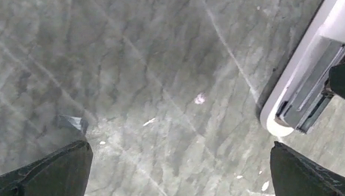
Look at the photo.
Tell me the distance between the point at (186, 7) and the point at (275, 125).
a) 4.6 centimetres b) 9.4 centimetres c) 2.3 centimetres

b

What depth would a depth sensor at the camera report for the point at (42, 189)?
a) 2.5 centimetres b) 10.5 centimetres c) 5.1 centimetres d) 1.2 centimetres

b

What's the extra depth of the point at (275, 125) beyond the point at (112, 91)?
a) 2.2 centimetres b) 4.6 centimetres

b

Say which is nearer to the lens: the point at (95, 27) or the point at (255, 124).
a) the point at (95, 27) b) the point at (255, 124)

a

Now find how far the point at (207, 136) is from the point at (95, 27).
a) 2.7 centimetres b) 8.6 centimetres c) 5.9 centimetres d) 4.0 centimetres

b

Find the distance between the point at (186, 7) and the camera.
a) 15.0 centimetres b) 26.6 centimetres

a

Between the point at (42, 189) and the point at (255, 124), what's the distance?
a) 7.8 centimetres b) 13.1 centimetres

b

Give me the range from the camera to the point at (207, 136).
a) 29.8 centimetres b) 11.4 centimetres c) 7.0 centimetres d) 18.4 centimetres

d

